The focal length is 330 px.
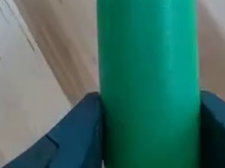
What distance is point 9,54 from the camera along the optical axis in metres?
0.192

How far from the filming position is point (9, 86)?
0.630ft

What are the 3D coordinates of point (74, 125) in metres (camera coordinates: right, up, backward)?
(-0.009, -0.010, -0.082)

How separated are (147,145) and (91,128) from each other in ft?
0.057

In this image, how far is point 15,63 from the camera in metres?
0.191

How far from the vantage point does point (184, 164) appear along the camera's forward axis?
0.301ft

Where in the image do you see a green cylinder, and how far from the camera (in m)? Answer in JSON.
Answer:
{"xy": [148, 95], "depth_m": 0.089}

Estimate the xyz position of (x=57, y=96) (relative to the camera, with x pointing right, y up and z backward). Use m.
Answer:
(-0.031, -0.007, -0.186)

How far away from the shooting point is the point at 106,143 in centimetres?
9.7

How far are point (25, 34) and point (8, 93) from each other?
1.39 inches

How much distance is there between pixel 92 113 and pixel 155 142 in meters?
0.018

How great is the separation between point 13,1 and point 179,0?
0.130m

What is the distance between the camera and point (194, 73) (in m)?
0.094

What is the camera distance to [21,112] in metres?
0.190

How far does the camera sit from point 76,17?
184mm
